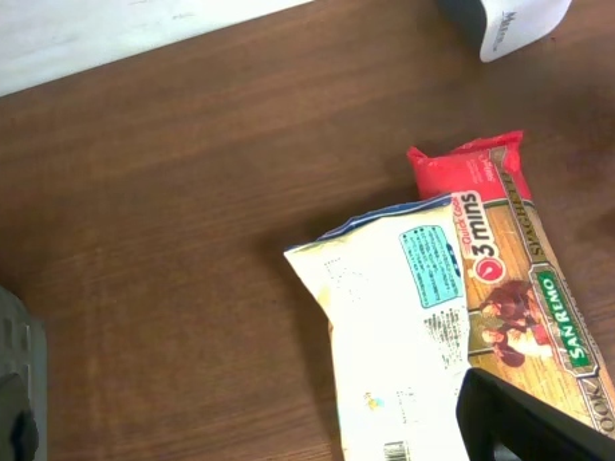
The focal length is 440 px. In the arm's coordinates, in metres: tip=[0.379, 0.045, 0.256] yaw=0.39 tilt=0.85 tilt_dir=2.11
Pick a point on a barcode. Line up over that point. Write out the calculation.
Barcode: at (395, 448)
Going straight down, the gripper lands at: (301, 409)
Offset right in the picture ≈ 0.067 m
Offset up in the picture ≈ -0.026 m
Picture right, in the arm's axes = (cos(yaw), sin(yaw)) = (cos(0.39), sin(0.39)) = (0.925, 0.380)
Picture up, in the arm's axes = (-sin(yaw), cos(yaw)) = (-0.380, 0.925)
Move = offset right × picture right + offset up × picture up = 0.067 × (0.925, 0.380) + (-0.026) × (-0.380, 0.925) = (0.072, 0.001) m
New position = tip + move = (0.379, 0.045) + (0.072, 0.001) = (0.451, 0.046) m
Distance to move = √(0.072² + 0.001²) = 0.072 m
Already lined up (within 0.02 m)? 0.072 ≥ 0.02, so no
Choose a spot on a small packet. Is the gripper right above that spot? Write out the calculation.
Small packet: at (377, 270)
Going straight down, the gripper lands at: (301, 409)
Offset right in the picture ≈ 0.063 m
Offset up in the picture ≈ 0.097 m
Picture right, in the arm's axes = (cos(yaw), sin(yaw)) = (cos(0.39), sin(0.39)) = (0.925, 0.380)
Picture up, in the arm's axes = (-sin(yaw), cos(yaw)) = (-0.380, 0.925)
Move = offset right × picture right + offset up × picture up = 0.063 × (0.925, 0.380) + 0.097 × (-0.380, 0.925) = (0.021, 0.114) m
New position = tip + move = (0.379, 0.045) + (0.021, 0.114) = (0.400, 0.159) m
Distance to move = √(0.021² + 0.114²) = 0.116 m
Lined up (within 0.02 m)? 0.116 ≥ 0.02, so no
